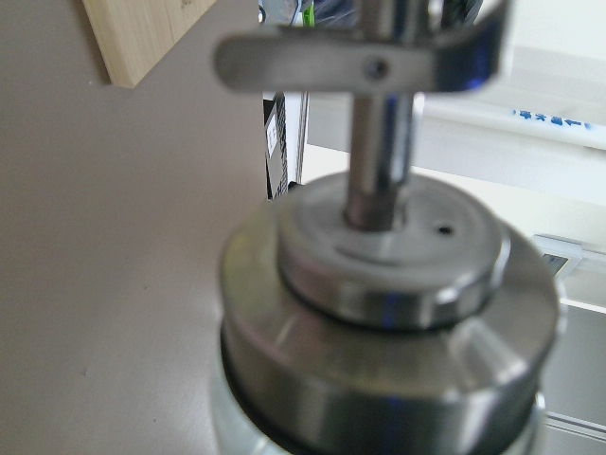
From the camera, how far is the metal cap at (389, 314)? 10.2 cm
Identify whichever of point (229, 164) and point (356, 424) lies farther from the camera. Point (229, 164)
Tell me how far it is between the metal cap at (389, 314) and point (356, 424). 2.6 cm
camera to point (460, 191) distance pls 13.4 cm
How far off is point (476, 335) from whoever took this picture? 10.5 cm
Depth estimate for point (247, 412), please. 11.9 cm
